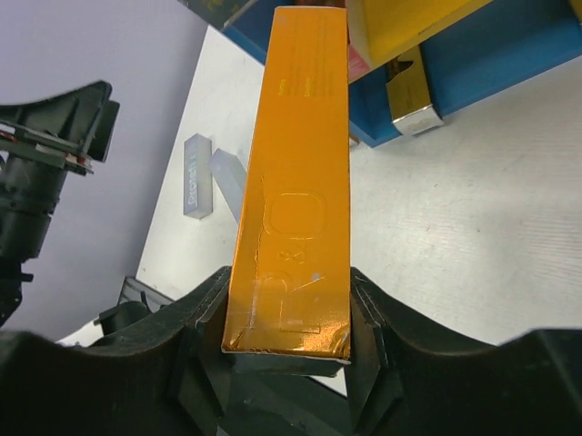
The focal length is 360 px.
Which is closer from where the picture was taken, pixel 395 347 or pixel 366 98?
pixel 395 347

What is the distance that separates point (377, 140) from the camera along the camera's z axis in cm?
46.8

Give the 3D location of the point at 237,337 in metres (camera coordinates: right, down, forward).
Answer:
(-0.015, 0.035, 0.103)

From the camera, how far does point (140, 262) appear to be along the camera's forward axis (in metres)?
0.886

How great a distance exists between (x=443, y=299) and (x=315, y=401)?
0.212m

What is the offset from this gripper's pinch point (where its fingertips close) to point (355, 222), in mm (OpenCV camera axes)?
(91, -10, 327)

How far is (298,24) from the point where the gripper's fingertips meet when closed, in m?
0.114

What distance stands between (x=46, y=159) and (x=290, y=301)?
1.189ft

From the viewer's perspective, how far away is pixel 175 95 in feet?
2.956

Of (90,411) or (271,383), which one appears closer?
(90,411)

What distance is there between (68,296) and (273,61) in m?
0.817

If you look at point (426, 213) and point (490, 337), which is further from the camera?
point (426, 213)

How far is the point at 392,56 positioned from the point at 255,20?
13.0cm

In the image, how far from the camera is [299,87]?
0.150m

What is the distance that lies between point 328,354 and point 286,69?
0.118 m

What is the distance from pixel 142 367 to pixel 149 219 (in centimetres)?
90.0

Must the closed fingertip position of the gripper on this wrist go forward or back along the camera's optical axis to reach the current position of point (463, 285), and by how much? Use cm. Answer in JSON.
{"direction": "forward", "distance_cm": 22.4}

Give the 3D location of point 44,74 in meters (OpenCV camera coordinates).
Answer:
(-0.478, -0.279, 0.690)

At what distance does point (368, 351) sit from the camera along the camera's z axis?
88 mm

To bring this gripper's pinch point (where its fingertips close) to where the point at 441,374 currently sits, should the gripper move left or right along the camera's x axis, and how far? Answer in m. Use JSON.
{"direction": "right", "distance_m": 0.023}

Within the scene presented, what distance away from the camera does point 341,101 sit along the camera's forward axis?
0.478 feet

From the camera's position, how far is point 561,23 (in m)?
0.358

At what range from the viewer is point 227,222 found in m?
0.654

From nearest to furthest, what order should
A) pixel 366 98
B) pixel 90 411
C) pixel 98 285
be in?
pixel 90 411 < pixel 366 98 < pixel 98 285

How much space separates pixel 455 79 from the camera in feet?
1.374

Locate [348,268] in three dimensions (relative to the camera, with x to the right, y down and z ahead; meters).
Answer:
(0.019, 0.016, 0.113)

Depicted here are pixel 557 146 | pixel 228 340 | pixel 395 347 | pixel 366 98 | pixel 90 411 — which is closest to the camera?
pixel 90 411
